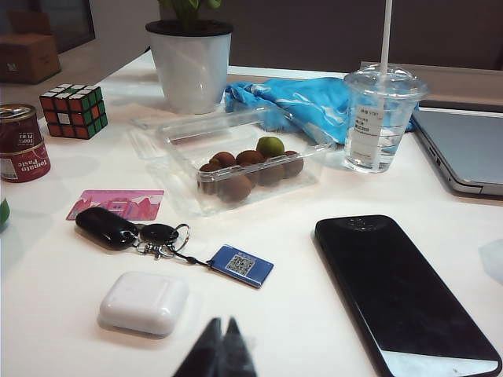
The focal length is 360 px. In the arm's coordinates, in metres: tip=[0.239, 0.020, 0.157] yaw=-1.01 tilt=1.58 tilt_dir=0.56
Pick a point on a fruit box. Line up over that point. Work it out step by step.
Fruit box: pixel (244, 157)
Spot straight below the gripper: below the image
Error right in the image ≈ -0.006 m
Error up in the image ≈ 0.319 m
Image right, in the arm's axes = (cos(yaw), sin(yaw)) = (cos(-1.01), sin(-1.01)) = (0.532, -0.847)
Image up, in the arm's axes = (-sin(yaw), cos(yaw)) = (0.847, 0.532)
Move = error right × image right + error up × image up = -0.006 × (0.532, -0.847) + 0.319 × (0.847, 0.532) = (0.267, 0.175) m
New position = tip + move = (0.239, 0.020) + (0.267, 0.175) = (0.506, 0.195) m
Distance to move = √(0.267² + 0.175²) = 0.319 m
Lined up to begin with (within 0.02 m)? 0.319 ≥ 0.02, so no
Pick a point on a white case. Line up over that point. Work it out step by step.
White case: pixel (143, 301)
Spot straight below the gripper: below the image
Error right in the image ≈ -0.067 m
Error up in the image ≈ 0.114 m
Image right, in the arm's axes = (cos(yaw), sin(yaw)) = (cos(-1.01), sin(-1.01)) = (0.532, -0.847)
Image up, in the arm's axes = (-sin(yaw), cos(yaw)) = (0.847, 0.532)
Move = error right × image right + error up × image up = -0.067 × (0.532, -0.847) + 0.114 × (0.847, 0.532) = (0.061, 0.117) m
New position = tip + move = (0.239, 0.020) + (0.061, 0.117) = (0.300, 0.137) m
Distance to move = √(0.061² + 0.117²) = 0.132 m
Lined up to begin with (within 0.02 m)? 0.132 ≥ 0.02, so no
